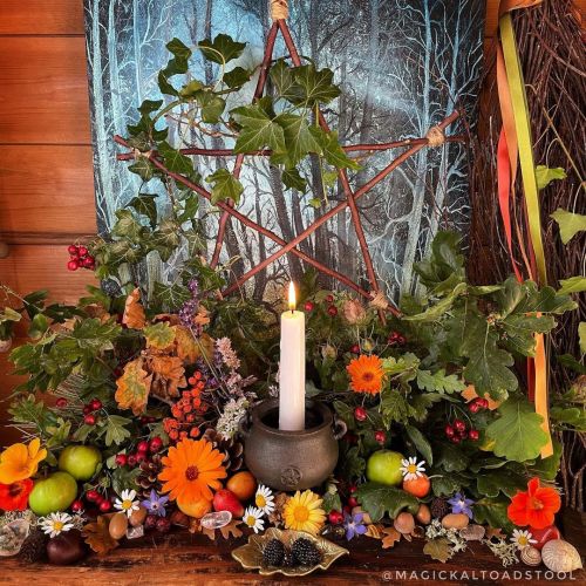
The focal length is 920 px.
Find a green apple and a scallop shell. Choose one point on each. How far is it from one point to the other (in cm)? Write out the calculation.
Green apple: at (53, 493), depth ~ 79.7 cm
Scallop shell: at (560, 557), depth ~ 75.1 cm
Offset across the image ~ 42.7 cm
Depth offset = 79.7 - 75.1 = 4.6 cm
Distance = sqrt(offset across the image**2 + depth offset**2) = sqrt(42.7**2 + 4.6**2) = 42.9 cm
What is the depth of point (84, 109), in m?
0.948
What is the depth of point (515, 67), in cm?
79.2
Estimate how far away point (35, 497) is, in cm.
79.5
